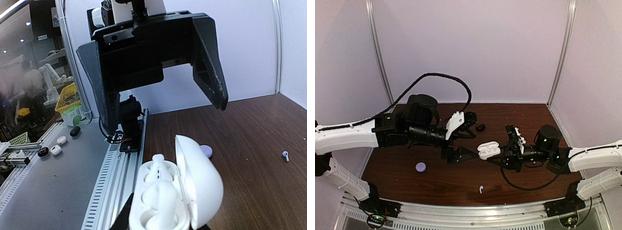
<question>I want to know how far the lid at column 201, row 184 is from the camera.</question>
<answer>Around 2.5 in</answer>
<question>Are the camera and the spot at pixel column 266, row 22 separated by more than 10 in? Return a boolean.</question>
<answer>True</answer>
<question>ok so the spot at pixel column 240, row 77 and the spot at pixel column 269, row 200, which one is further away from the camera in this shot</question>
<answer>The spot at pixel column 240, row 77</answer>
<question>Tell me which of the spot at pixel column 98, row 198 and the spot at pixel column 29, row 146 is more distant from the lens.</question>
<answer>The spot at pixel column 29, row 146</answer>
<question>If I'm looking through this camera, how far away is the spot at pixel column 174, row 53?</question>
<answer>Around 6.1 in</answer>
